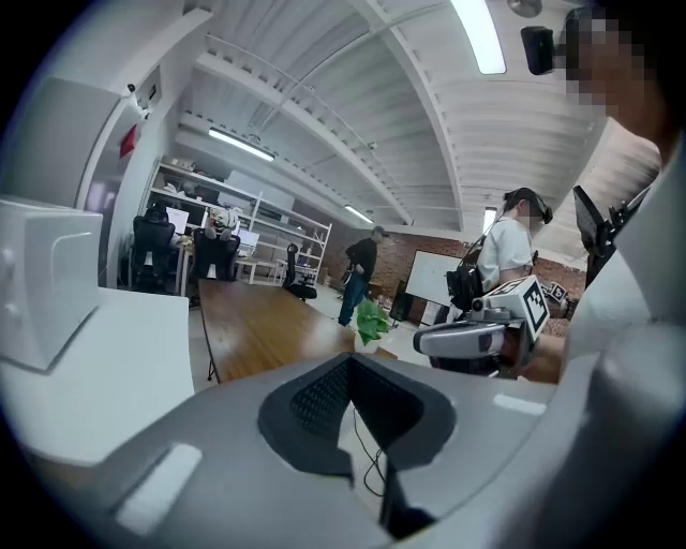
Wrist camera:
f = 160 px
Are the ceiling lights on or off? The ceiling lights are on.
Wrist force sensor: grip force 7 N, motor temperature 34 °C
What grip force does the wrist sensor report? The wrist sensor reports a grip force of 7 N.
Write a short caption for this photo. A wide-angle view from a gripper shows people working in a large room with a wooden table and a brick wall.
Give the depth of the spot at (360, 279) relative to the camera. Round it. Write numbers in words. Eight feet.
Tell me the distance from the viewpoint to the spot at (390, 283). Round it. Write numbers in words. Fifteen feet.
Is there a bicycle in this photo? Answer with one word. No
